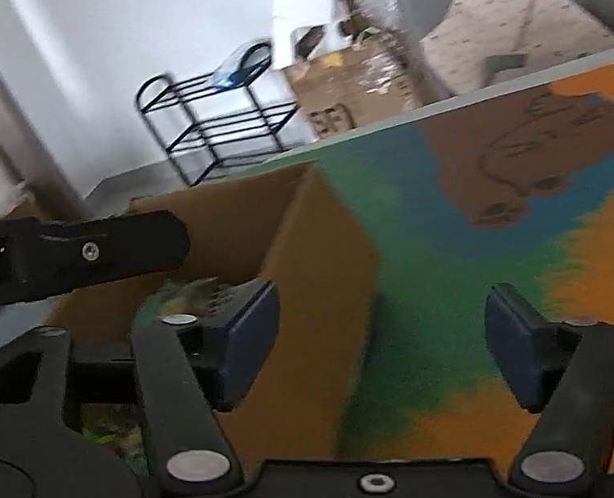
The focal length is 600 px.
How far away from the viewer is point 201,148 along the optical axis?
8.422ft

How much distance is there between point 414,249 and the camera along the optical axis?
15.74 inches

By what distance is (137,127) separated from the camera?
2.611m

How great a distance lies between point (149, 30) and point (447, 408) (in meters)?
2.275

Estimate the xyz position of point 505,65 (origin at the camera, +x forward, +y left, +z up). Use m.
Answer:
(0.898, -0.316, 0.290)

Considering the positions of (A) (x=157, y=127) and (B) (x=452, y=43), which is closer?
(B) (x=452, y=43)

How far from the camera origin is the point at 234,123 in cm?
238.6

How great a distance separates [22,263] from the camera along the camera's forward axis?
143 millimetres

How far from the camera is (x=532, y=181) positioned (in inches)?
15.30

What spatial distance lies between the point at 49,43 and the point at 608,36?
92.75 inches

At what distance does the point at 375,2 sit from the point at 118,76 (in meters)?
1.275

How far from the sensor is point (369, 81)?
1765 mm

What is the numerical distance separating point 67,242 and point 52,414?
0.092 meters

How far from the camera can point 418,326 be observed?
0.344m

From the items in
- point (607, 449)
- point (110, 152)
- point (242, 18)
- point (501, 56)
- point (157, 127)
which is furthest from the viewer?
point (110, 152)

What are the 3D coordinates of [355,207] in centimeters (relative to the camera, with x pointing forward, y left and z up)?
(47.4, -3.8, 3.3)

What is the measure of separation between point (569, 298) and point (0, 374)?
0.286m

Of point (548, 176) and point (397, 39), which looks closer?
point (548, 176)

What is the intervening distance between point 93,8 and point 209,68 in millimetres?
577

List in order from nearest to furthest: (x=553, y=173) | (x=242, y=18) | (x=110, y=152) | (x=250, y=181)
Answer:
(x=250, y=181) → (x=553, y=173) → (x=242, y=18) → (x=110, y=152)

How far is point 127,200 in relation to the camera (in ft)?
8.835

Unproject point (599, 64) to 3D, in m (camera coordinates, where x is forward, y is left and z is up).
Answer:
(0.460, -0.251, 0.155)
